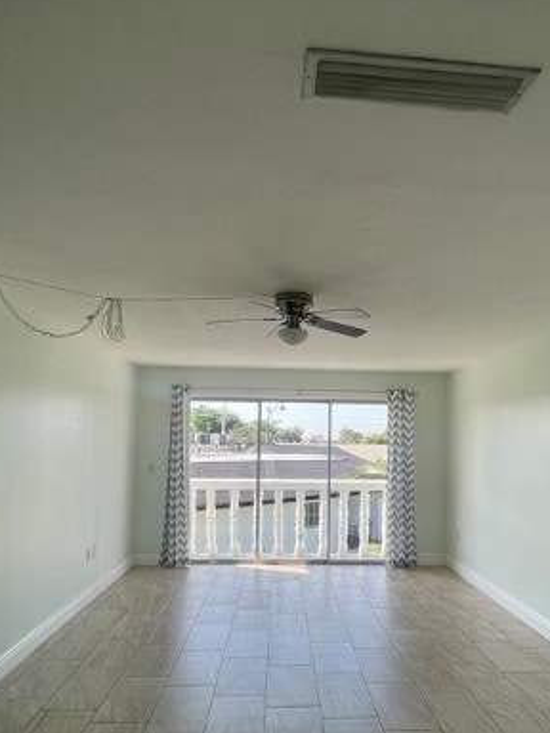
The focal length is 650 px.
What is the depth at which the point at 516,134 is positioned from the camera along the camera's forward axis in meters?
1.79

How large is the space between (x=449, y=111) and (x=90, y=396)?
15.1ft

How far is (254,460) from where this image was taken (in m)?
7.53

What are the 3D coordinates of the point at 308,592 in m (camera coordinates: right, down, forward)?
(0.32, 2.07, 5.81)

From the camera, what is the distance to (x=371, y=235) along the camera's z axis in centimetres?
273

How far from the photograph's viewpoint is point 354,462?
7.77 metres

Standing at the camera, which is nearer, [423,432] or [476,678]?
[476,678]

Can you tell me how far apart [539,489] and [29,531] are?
3638 mm

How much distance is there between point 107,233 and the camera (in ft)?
9.28

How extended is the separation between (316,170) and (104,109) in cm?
65

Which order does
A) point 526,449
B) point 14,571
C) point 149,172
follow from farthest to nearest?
point 526,449 → point 14,571 → point 149,172

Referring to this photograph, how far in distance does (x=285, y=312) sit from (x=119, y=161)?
1.76 meters

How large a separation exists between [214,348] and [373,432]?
2751 millimetres

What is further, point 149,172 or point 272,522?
point 272,522

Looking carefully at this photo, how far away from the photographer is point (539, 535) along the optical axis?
187 inches

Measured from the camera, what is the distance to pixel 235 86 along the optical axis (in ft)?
5.40

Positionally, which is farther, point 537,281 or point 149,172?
point 537,281

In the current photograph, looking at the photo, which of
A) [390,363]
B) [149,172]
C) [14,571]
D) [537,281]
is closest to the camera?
[149,172]

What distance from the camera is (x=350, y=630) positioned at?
4648mm

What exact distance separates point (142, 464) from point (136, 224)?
4.94 metres

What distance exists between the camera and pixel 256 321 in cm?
464

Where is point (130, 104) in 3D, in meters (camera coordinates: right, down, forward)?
(-0.36, -0.66, 1.76)

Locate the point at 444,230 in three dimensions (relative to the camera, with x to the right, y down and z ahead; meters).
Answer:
(0.68, -0.54, 2.61)
